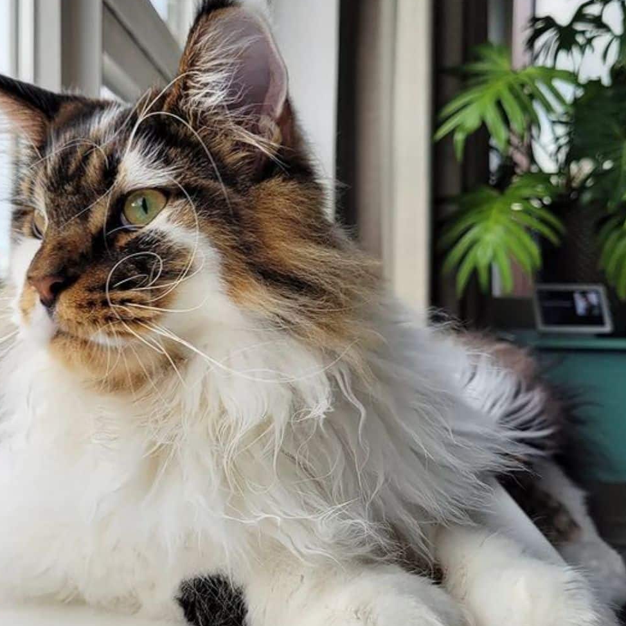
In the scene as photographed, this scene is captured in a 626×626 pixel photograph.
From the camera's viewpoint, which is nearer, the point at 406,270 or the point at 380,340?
the point at 380,340

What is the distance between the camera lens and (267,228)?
0.80 metres

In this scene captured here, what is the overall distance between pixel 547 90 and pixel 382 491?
6.79 ft

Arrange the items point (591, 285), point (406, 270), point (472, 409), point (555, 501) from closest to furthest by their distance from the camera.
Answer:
1. point (472, 409)
2. point (555, 501)
3. point (406, 270)
4. point (591, 285)

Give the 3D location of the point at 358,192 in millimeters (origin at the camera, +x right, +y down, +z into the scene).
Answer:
(137, -365, 2462)

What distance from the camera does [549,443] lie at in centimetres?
166

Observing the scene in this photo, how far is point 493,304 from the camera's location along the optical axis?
3263 mm

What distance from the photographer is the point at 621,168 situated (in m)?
2.36

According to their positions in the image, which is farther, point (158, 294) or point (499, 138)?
point (499, 138)

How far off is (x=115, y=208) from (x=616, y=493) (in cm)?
283

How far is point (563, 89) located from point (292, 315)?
263 cm

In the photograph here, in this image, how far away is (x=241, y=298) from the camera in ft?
2.50

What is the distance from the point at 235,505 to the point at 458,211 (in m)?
1.93

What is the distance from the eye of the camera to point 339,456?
2.60 feet

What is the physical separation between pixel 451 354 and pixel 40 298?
729mm

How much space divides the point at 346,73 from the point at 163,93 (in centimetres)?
188

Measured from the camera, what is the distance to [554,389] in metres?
1.82

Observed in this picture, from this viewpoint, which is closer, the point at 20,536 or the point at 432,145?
the point at 20,536

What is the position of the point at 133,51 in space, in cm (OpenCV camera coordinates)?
(-37, -54, 168)

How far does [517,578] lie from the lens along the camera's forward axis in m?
0.70

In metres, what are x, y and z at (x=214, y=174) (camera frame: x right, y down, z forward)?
(-0.10, -0.14, 0.81)

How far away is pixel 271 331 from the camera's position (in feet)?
2.52

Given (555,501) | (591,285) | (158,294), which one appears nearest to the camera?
(158,294)
